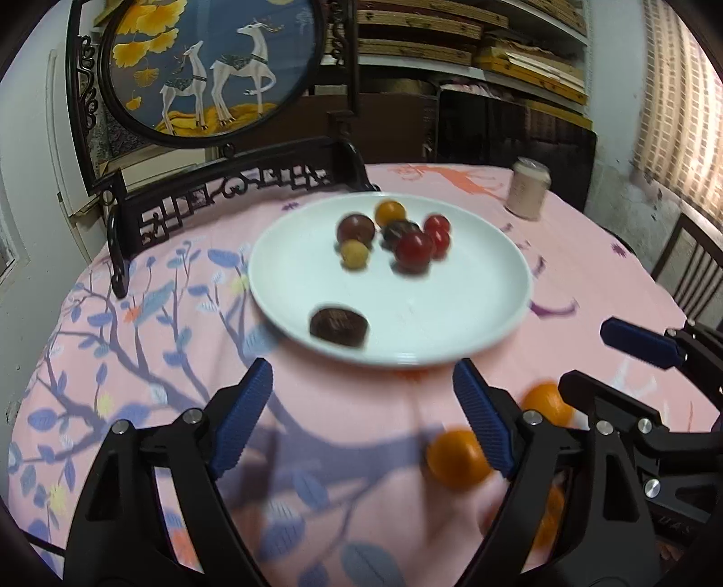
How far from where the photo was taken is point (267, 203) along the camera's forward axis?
39.2cm

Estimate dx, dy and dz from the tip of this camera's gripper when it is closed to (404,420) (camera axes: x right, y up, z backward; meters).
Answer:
(0.027, -0.049, -0.028)

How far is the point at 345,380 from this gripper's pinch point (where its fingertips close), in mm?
59

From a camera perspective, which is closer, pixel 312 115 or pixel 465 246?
pixel 465 246

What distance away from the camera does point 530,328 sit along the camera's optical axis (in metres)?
0.21

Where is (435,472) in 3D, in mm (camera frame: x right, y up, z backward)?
(39, -98, -119)

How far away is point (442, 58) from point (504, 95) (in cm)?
42.0

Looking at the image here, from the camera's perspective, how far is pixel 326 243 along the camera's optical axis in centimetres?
29.9

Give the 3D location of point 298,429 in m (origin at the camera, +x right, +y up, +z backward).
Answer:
(-0.039, -0.088, -0.152)

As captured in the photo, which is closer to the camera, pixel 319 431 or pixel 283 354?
pixel 319 431

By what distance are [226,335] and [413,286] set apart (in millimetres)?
166

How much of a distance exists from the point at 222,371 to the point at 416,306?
161 mm

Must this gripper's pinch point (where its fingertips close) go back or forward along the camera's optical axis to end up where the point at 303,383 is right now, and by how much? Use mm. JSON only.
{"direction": "forward", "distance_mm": 46}

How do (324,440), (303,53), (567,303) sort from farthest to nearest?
1. (303,53)
2. (567,303)
3. (324,440)

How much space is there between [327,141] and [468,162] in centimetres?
86.8

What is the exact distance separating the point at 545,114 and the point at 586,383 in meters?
1.44

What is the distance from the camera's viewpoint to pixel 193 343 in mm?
196

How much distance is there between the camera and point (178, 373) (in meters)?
0.17

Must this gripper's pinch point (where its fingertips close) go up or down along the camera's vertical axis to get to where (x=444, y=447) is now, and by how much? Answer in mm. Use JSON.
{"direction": "down", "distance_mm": 49}

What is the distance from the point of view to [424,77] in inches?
37.52

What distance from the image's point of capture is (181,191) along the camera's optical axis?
0.29 meters

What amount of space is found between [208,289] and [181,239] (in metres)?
0.13

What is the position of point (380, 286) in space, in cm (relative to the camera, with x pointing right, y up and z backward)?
(1.6, 0.0, -24.6)

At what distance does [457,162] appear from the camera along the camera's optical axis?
1.02 meters

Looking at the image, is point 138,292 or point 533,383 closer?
point 533,383

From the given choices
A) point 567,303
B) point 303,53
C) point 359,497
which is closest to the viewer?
point 359,497

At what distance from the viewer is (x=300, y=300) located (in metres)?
0.23
